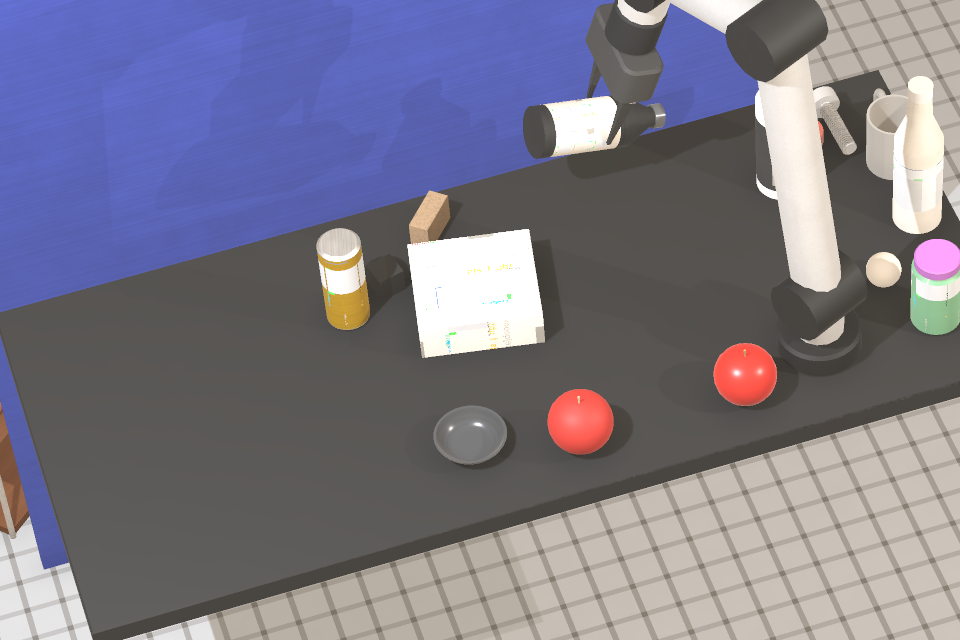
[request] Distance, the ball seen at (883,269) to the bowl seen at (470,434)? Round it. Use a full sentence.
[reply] In the real scene, the ball seen at (883,269) and the bowl seen at (470,434) are separated by 0.5 meters, point to point.
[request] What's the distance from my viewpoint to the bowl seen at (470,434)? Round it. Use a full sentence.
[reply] In camera coordinates, the bowl seen at (470,434) has a depth of 4.5 meters.
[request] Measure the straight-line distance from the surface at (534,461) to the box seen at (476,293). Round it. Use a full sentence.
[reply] The estimated distance from the box seen at (476,293) to the surface at (534,461) is 0.2 meters.
